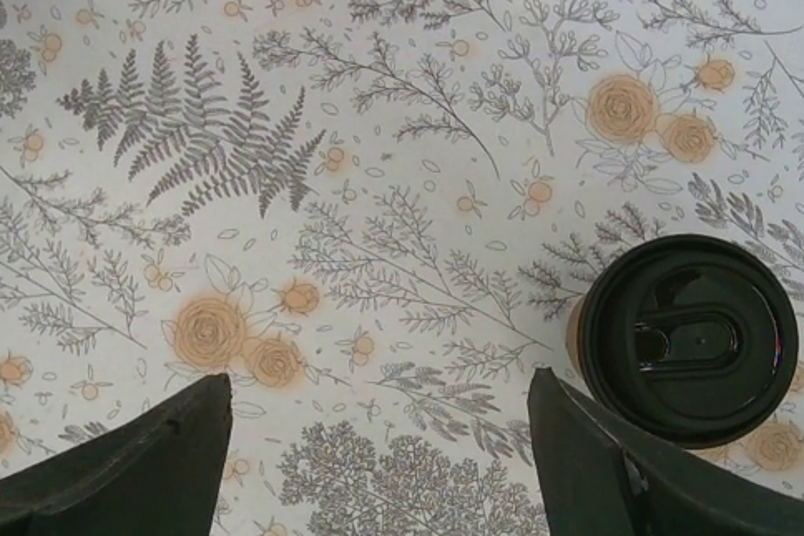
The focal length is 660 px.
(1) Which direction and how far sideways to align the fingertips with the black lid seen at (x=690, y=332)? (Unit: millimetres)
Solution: 123 mm to the right, roughly.
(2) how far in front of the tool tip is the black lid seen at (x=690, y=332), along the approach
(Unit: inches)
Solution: Roughly 3.1 in.
